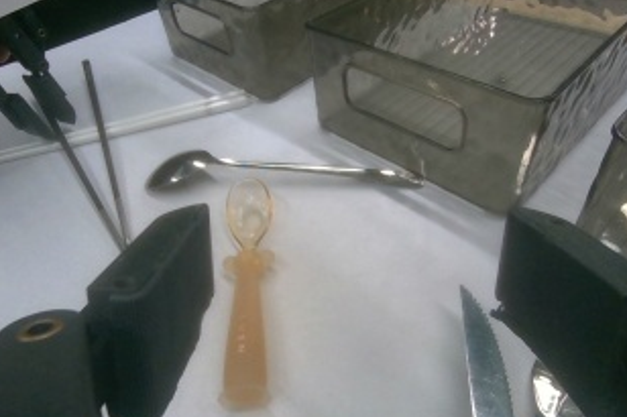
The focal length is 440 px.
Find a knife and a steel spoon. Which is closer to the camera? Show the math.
Knife: at (487, 377), depth ≈ 17.1 cm
Steel spoon: at (184, 165), depth ≈ 30.5 cm
Comparison: 17.1 < 30.5
Answer: knife
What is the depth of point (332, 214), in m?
0.26
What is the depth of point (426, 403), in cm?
18.1
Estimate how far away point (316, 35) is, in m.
0.27
